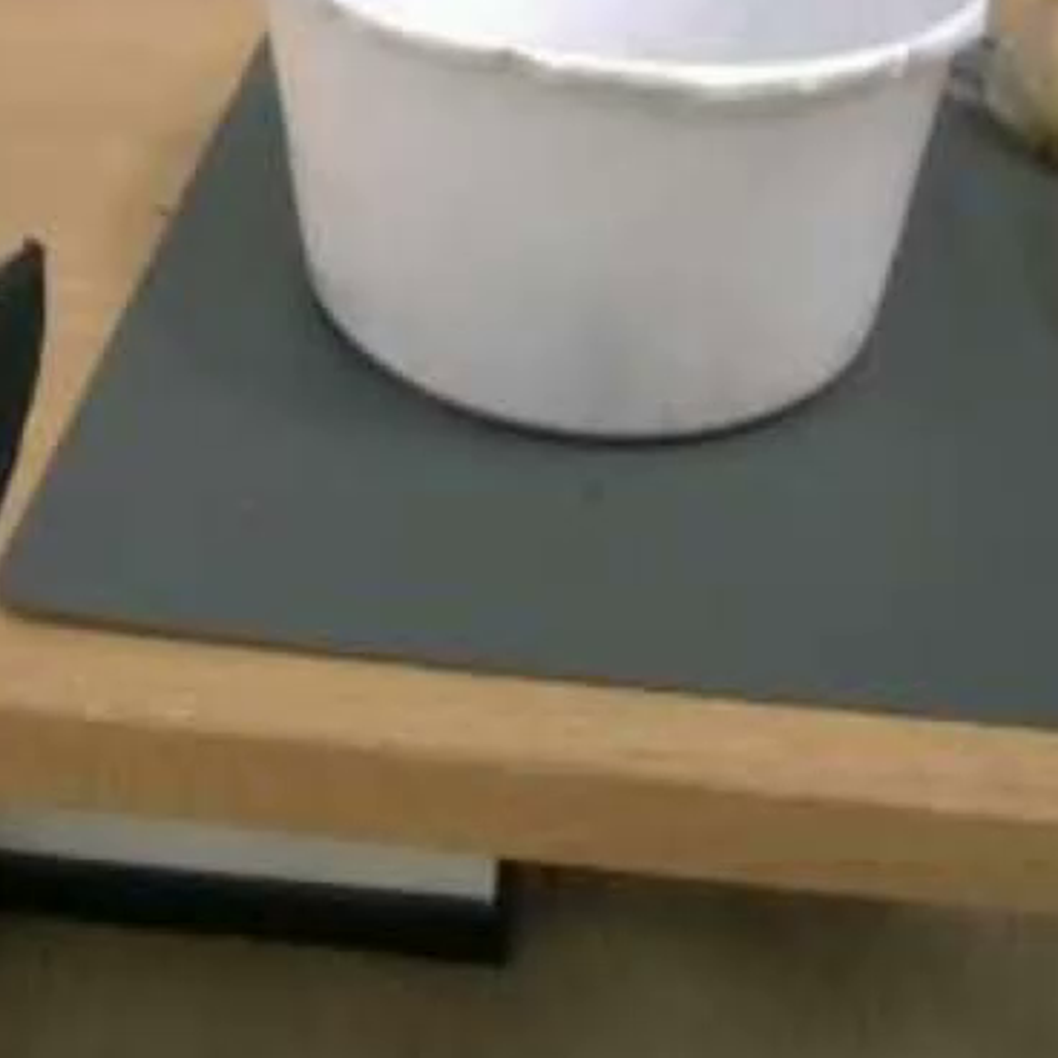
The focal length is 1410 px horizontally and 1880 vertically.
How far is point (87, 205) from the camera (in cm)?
50.2
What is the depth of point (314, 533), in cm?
36.5
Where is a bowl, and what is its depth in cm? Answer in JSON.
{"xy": [608, 116], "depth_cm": 34.0}
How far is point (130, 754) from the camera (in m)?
0.328
